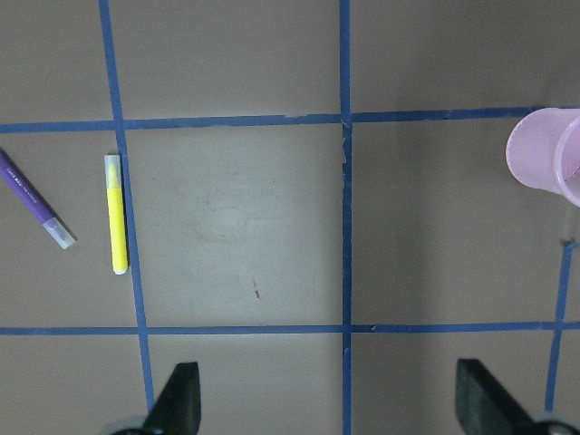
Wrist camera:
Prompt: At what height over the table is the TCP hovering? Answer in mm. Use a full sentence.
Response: The fingertips are 307 mm off the table.

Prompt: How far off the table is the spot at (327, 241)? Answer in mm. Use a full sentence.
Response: The spot at (327, 241) is 0 mm above the table.

